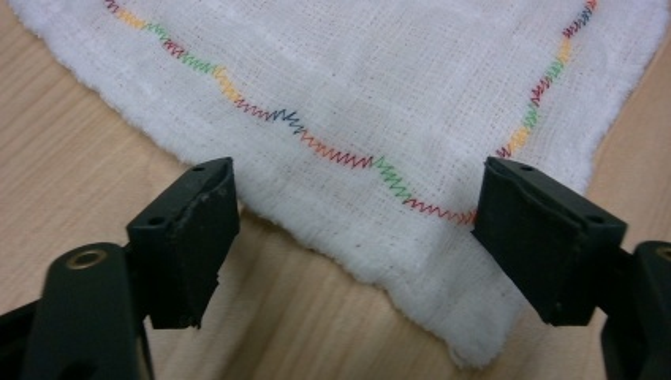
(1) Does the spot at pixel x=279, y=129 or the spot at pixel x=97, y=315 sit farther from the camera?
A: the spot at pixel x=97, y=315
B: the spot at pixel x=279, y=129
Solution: B: the spot at pixel x=279, y=129
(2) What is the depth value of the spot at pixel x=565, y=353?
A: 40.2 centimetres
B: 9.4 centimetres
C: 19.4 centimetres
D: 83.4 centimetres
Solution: B: 9.4 centimetres
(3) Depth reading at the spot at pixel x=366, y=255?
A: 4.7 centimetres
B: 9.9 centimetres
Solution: B: 9.9 centimetres
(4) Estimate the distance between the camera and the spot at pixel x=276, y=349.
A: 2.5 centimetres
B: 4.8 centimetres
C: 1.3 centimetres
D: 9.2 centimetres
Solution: D: 9.2 centimetres
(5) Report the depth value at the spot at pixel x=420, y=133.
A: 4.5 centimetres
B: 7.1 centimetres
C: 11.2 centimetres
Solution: C: 11.2 centimetres
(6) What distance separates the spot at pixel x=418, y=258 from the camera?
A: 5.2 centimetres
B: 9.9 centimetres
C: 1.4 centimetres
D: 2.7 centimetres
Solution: B: 9.9 centimetres
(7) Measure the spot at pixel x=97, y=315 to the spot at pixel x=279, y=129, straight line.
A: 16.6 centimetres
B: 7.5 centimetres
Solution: B: 7.5 centimetres
